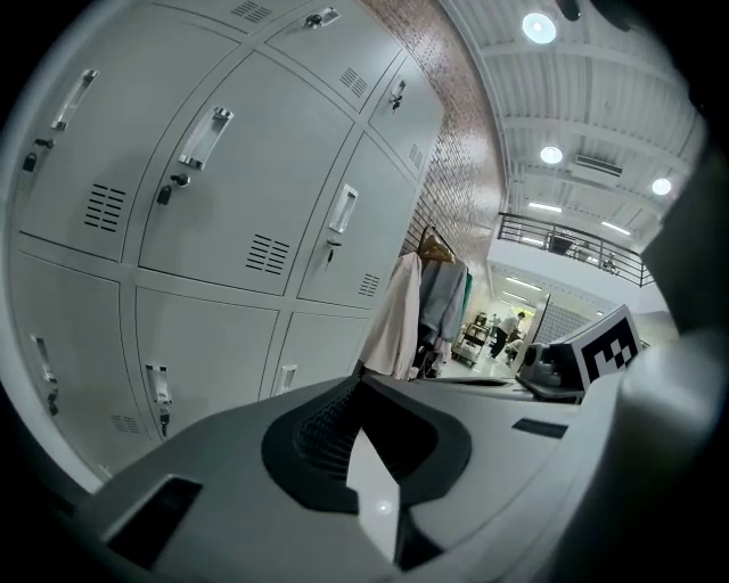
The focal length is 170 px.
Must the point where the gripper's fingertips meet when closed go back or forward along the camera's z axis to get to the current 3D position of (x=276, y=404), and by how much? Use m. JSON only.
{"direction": "back", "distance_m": 0.047}

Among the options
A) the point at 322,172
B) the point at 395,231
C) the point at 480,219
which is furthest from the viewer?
the point at 480,219

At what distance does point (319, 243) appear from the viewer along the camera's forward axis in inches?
13.29

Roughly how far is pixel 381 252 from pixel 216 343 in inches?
17.18

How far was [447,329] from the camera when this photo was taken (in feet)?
3.443

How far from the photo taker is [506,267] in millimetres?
3722

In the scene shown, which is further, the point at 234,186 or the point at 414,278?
the point at 414,278

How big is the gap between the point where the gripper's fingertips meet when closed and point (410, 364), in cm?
97.2

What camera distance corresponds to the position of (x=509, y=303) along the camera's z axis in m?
4.624

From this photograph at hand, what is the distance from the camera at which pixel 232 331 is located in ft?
0.880

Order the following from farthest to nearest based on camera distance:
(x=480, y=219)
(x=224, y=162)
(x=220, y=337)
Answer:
(x=480, y=219) > (x=220, y=337) > (x=224, y=162)

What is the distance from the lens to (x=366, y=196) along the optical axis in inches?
14.79

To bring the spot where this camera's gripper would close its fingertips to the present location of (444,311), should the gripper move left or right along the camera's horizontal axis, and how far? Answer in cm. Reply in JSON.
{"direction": "right", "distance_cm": 53.8}

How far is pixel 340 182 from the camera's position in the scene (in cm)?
32.1

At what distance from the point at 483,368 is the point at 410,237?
3649mm

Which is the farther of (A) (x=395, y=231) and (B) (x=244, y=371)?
(A) (x=395, y=231)

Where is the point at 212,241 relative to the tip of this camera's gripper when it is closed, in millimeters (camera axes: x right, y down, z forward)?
(-237, -125, 98)

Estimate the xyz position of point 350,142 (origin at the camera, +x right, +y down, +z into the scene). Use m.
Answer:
(-0.025, -0.312, 0.300)

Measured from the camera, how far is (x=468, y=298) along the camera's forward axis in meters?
1.348

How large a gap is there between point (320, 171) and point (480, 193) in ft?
10.055

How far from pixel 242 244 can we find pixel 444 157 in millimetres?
1808

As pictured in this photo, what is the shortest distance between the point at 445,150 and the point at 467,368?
3.554 metres

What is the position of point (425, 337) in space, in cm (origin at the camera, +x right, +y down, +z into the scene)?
(42.7, 32.9, 109.7)

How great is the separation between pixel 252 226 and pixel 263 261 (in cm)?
6.3

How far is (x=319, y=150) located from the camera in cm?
26.8

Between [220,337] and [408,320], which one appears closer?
[220,337]

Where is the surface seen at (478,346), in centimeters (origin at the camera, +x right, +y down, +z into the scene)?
(286.8, 142.3, 363.2)
